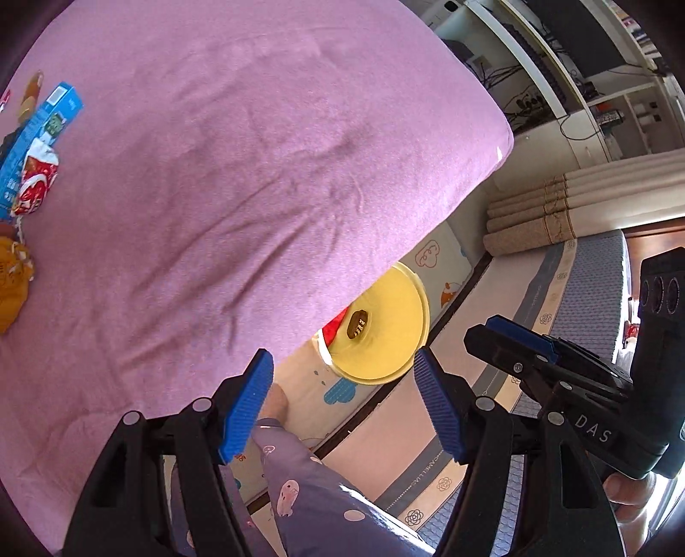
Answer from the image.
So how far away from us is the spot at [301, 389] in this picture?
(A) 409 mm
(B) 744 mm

(B)

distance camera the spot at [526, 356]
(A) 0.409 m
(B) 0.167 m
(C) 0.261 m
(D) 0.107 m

(D)

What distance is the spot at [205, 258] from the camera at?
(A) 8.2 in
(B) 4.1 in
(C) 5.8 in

(A)

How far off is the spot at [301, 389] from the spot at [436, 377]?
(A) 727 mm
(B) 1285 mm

(A)

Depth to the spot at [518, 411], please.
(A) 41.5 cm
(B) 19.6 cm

(A)

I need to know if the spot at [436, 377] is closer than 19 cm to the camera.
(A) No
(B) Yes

(B)

